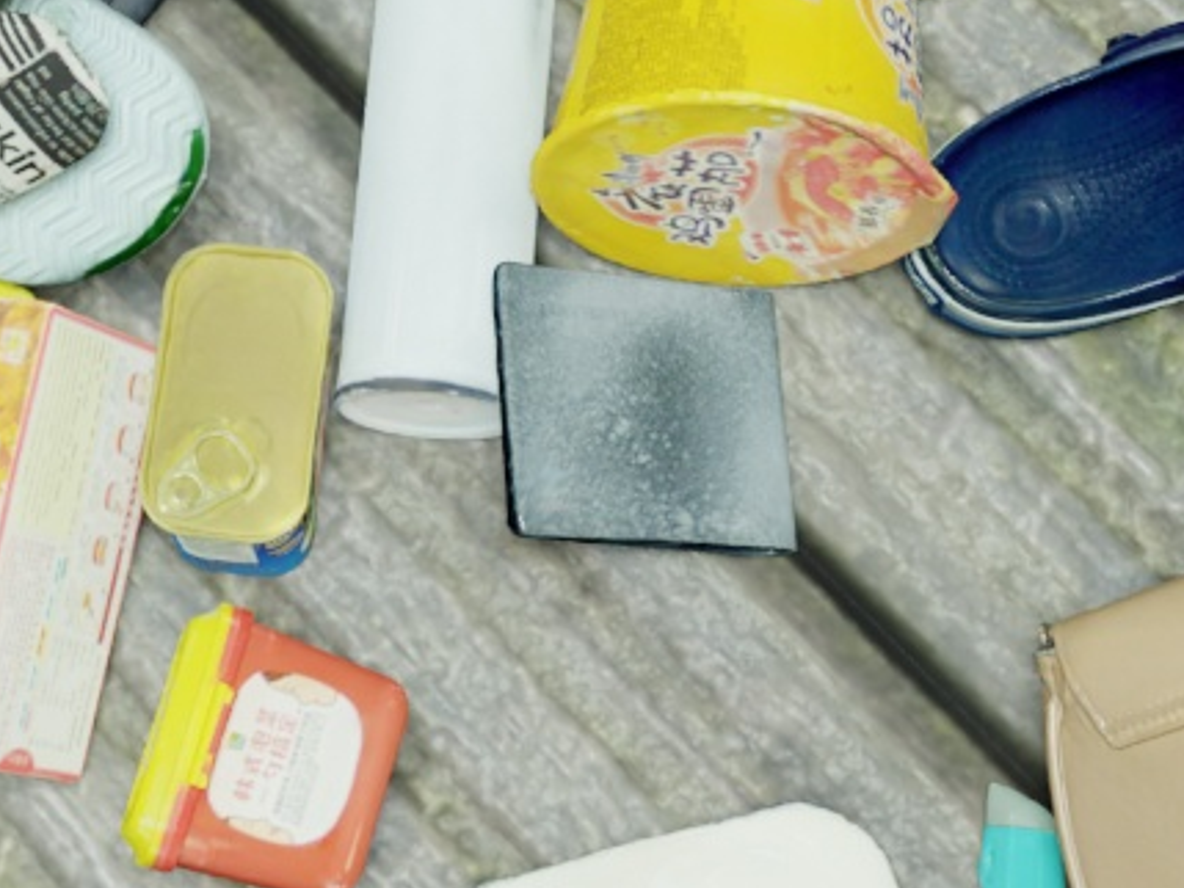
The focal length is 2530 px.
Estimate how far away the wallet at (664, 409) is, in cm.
87.5
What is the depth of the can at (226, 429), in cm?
87.8
